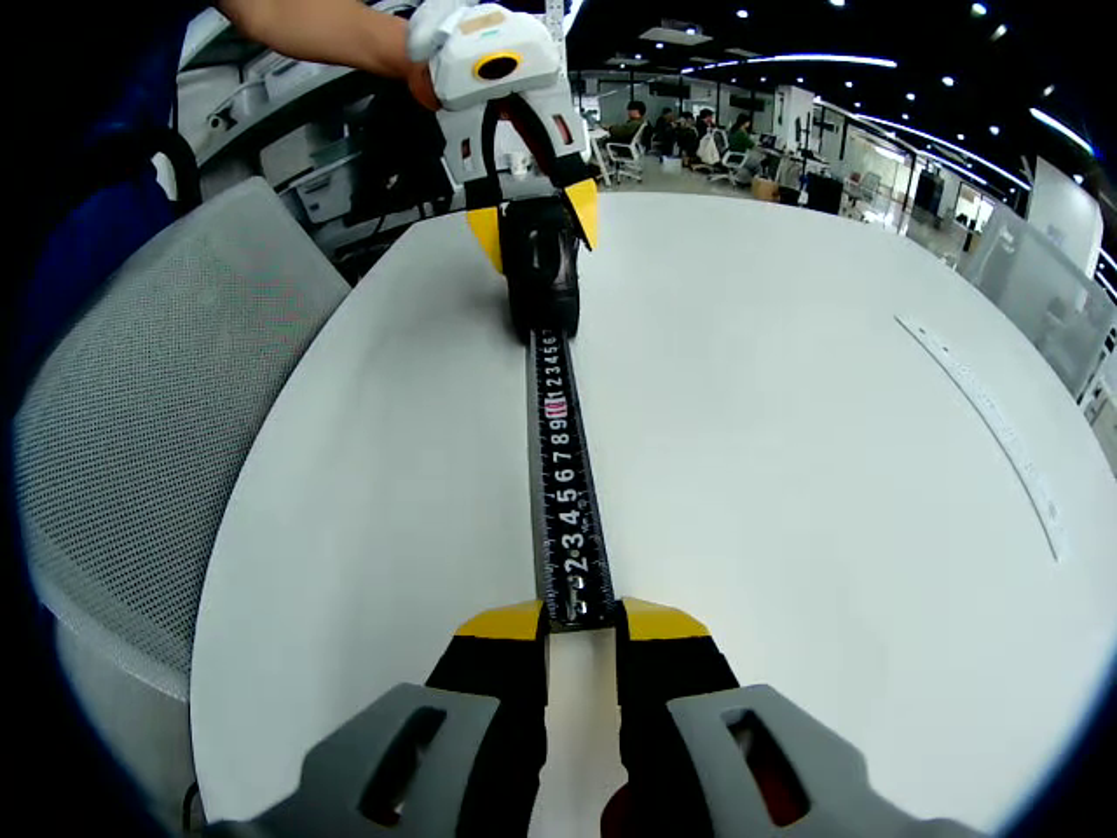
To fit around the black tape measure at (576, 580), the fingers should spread 2.3 centimetres.
